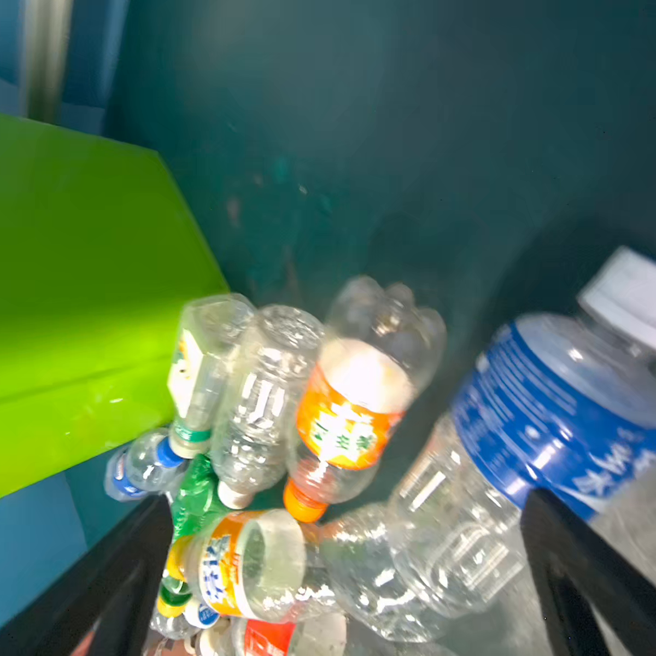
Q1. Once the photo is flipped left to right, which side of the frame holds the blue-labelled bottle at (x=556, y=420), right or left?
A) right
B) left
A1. B)

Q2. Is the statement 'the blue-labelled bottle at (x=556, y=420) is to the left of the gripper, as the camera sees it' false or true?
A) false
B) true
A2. A)

